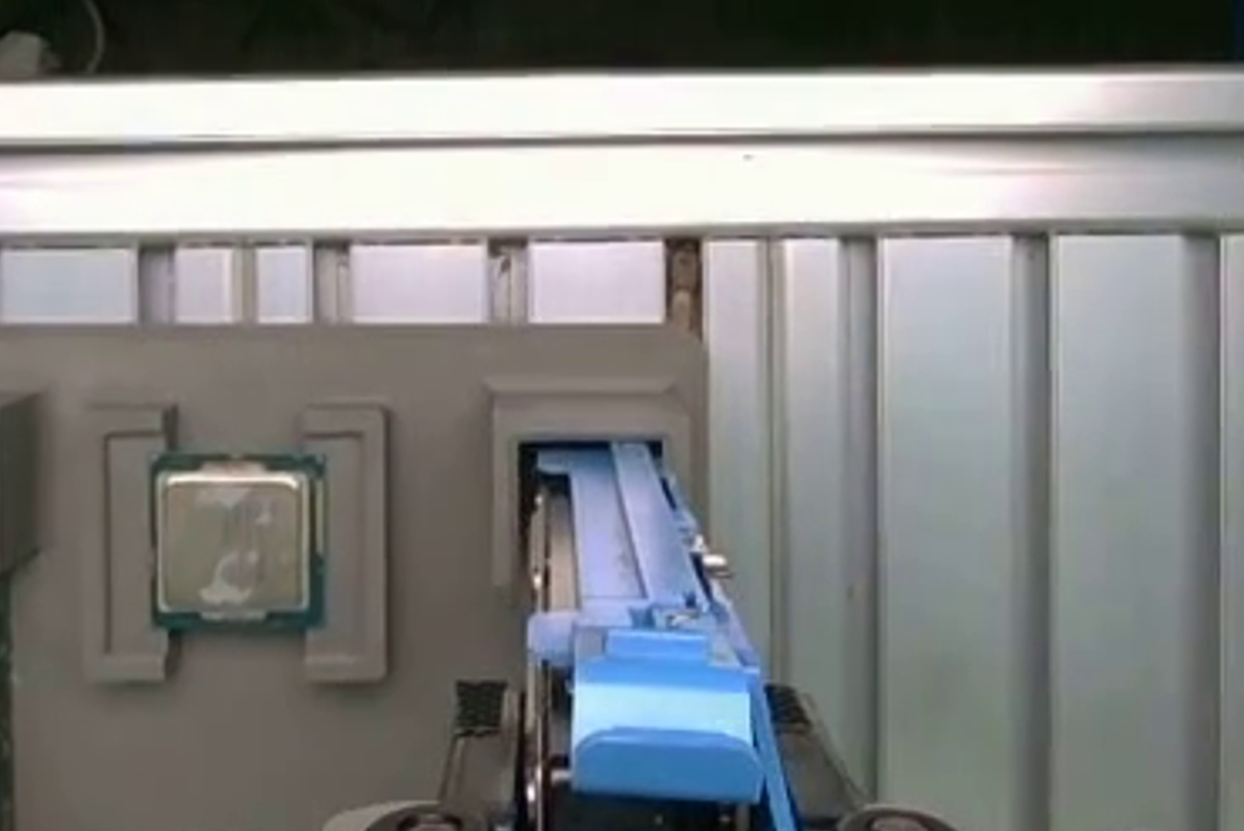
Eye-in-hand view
Q: How much jaw opening does the processor chip require? [cm] Roughly is fine. If it isn't there, say "n/a".
A: 4 cm
Q: Find a grey parts tray and give the pixel. If it isn't there, say "n/a".
A: x=421, y=748
